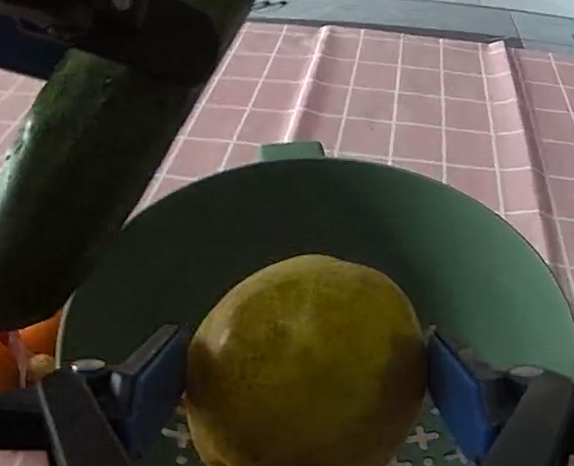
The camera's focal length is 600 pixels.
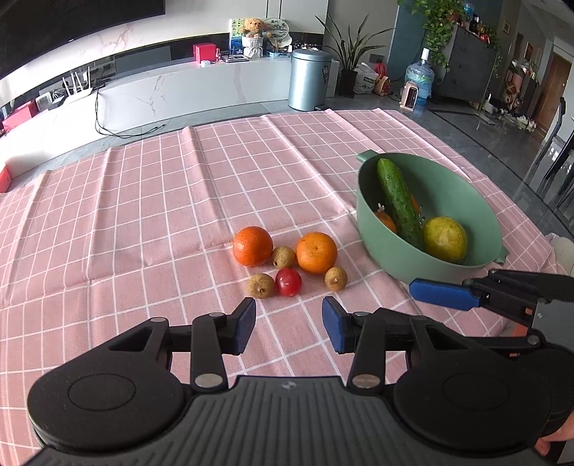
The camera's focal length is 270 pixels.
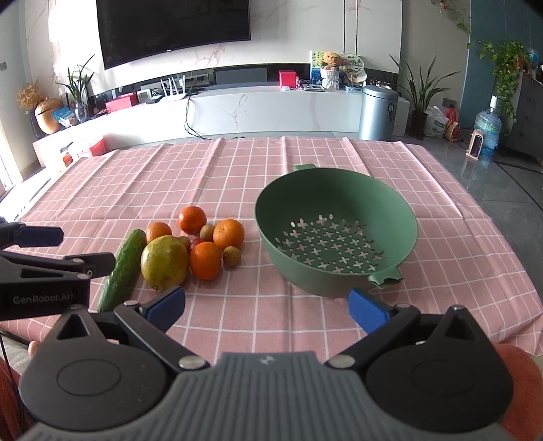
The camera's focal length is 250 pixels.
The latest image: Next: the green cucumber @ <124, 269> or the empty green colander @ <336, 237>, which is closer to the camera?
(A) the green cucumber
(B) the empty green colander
(A) the green cucumber
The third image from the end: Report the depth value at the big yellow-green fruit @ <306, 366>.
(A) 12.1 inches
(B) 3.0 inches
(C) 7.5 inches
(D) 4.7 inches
(D) 4.7 inches
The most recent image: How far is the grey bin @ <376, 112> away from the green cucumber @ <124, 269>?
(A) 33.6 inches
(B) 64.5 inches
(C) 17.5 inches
(B) 64.5 inches
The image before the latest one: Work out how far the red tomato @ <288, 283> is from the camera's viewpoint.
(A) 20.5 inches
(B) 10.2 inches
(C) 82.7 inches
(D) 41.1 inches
(B) 10.2 inches
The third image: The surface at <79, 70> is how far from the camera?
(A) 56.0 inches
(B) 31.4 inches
(A) 56.0 inches
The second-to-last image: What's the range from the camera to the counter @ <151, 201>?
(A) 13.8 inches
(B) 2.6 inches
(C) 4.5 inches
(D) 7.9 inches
(A) 13.8 inches
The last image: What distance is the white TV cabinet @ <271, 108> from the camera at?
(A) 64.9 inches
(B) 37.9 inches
(A) 64.9 inches
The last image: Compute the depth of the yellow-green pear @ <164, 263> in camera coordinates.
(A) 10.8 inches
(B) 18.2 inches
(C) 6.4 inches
(A) 10.8 inches
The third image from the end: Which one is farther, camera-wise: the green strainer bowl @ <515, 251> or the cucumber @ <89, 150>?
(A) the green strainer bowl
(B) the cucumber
(A) the green strainer bowl
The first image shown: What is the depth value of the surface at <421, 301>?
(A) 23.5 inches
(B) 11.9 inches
(B) 11.9 inches
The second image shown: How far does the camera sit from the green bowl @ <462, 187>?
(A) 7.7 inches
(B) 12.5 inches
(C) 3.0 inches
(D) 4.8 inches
(B) 12.5 inches
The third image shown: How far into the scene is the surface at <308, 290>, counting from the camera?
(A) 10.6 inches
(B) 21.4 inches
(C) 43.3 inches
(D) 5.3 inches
(A) 10.6 inches
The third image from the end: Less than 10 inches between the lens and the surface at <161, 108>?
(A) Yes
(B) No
(A) Yes
